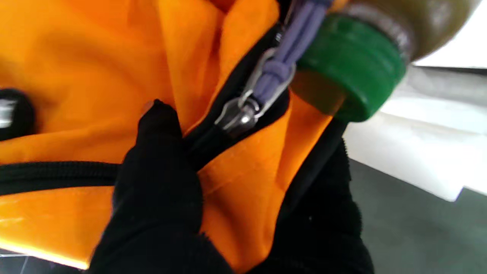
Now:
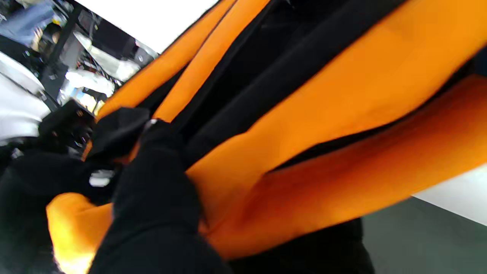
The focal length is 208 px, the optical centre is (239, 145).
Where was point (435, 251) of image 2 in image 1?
[364, 204]
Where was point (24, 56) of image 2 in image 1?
out of view
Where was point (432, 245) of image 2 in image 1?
[363, 199]
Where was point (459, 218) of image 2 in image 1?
[385, 175]
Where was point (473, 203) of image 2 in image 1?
[397, 162]
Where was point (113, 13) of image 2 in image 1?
out of view
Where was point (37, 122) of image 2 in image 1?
out of view
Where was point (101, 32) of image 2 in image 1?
out of view
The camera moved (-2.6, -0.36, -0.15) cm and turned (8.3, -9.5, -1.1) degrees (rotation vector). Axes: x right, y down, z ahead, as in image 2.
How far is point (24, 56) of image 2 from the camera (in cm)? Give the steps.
In image 1: out of view, so can't triangulate
Estimated depth ≈ 82.2 cm
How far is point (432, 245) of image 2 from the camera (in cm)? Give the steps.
In image 1: (363, 199)
Lens distortion: small
Corrected for the turn = (363, 199) rotated by (-8.3, 9.5, 1.1) degrees = (423, 246)
Shift in x = 423 - 432 = -9 px, too small to triangulate
Estimated depth ≈ 41.9 cm
